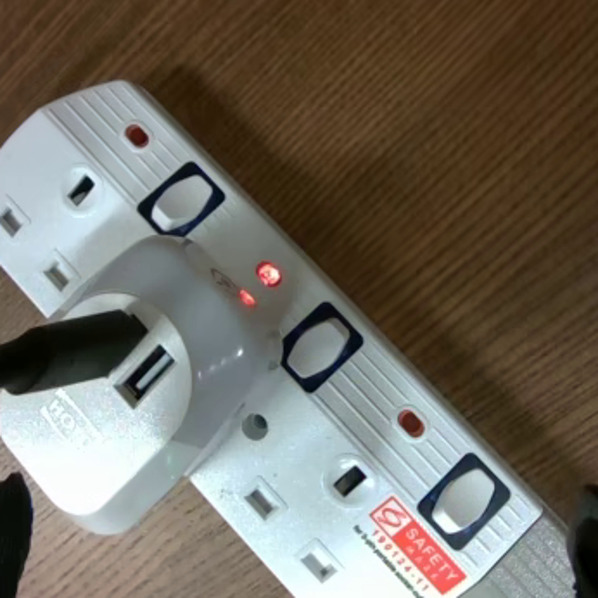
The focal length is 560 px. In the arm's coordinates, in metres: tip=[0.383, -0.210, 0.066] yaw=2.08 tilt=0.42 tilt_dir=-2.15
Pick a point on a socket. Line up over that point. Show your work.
Socket: at (324, 394)
Where the gripper would land: (341, 429)
Error right in the image ≈ -0.005 m
Error up in the image ≈ 0.008 m
Image right, in the arm's axes = (cos(yaw), sin(yaw)) = (cos(2.08), sin(2.08)) = (-0.487, 0.873)
Image up, in the arm's axes = (-sin(yaw), cos(yaw)) = (-0.873, -0.487)
Move = error right × image right + error up × image up = -0.005 × (-0.487, 0.873) + 0.008 × (-0.873, -0.487) = (-0.005, -0.008) m
Goal = tip + move = (0.383, -0.210) + (-0.005, -0.008) = (0.378, -0.218) m
Distance to move = √((-0.005)² + (-0.008)²) = 0.009 m
Lined up before moving (within 0.02 m)? 0.009 < 0.02, so yes
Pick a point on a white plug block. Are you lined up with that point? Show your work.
White plug block: at (125, 420)
Where the gripper would land: (341, 429)
Error right in the image ≈ -0.043 m
Error up in the image ≈ 0.008 m
Image right, in the arm's axes = (cos(yaw), sin(yaw)) = (cos(2.08), sin(2.08)) = (-0.487, 0.873)
Image up, in the arm's axes = (-sin(yaw), cos(yaw)) = (-0.873, -0.487)
Move = error right × image right + error up × image up = -0.043 × (-0.487, 0.873) + 0.008 × (-0.873, -0.487) = (0.014, -0.041) m
Goal = tip + move = (0.383, -0.210) + (0.014, -0.041) = (0.397, -0.251) m
Distance to move = √(0.014² + (-0.041)²) = 0.043 m
Lined up (within 0.02 m)? 0.043 ≥ 0.02, so no
